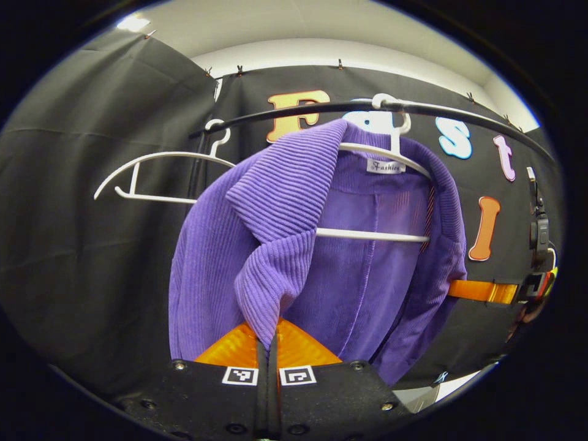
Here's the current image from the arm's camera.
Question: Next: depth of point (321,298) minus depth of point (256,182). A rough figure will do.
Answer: Around 97 millimetres.

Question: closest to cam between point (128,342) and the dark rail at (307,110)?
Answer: The dark rail at (307,110).

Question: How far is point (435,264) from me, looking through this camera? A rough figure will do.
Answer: Around 175 millimetres.

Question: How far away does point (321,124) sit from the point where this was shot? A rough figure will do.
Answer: Around 695 millimetres.

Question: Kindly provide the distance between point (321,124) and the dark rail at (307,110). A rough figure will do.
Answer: Around 542 millimetres.

